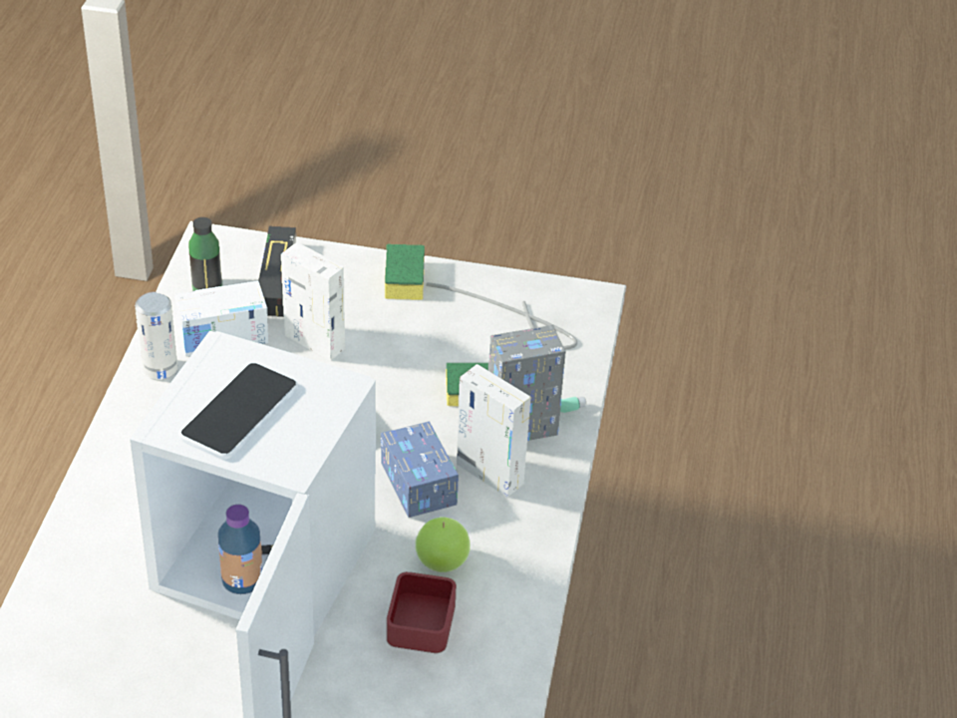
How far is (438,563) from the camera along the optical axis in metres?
2.44

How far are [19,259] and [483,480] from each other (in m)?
1.80

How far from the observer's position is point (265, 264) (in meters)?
2.88

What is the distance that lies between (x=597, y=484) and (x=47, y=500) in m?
1.07

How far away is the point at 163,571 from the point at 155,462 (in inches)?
7.91

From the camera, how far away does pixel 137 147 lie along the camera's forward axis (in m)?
3.78

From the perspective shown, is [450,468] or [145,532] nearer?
[145,532]

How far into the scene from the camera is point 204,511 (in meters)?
2.51

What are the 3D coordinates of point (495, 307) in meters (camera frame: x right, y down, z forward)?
(0.028, -0.082, 2.888)

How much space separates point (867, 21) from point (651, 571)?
6.889 feet

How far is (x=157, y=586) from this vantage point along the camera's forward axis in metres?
2.42

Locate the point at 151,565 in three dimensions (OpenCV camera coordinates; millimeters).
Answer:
(-432, 273, 2398)

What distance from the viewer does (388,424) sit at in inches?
105.69

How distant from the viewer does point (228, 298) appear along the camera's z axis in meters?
2.77

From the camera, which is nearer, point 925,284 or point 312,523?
point 312,523

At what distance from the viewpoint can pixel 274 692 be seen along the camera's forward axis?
7.253 feet

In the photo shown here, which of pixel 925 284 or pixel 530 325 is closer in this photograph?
pixel 530 325

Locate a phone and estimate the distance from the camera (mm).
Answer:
(238,410), 2275 mm
